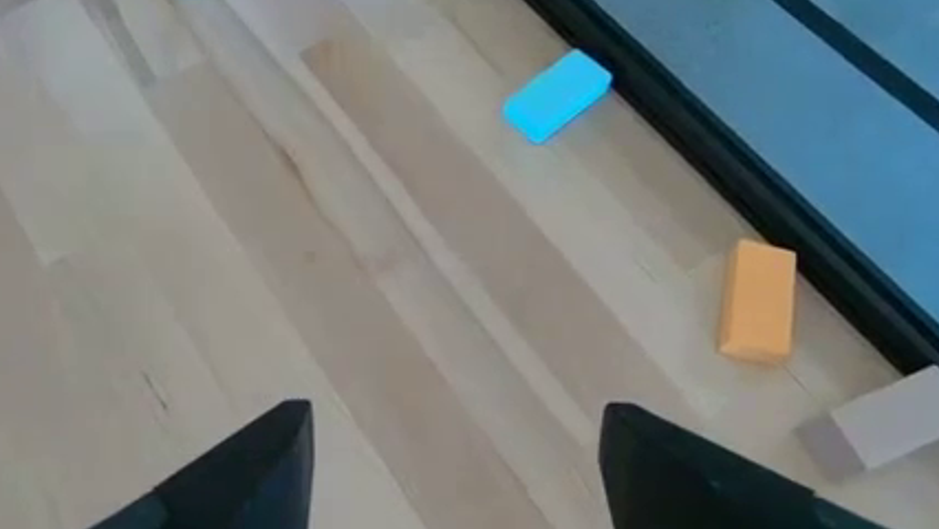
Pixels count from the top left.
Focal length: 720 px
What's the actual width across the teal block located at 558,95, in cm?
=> 3.3
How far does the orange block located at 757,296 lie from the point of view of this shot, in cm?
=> 36.1
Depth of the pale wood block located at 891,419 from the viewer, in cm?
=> 31.8
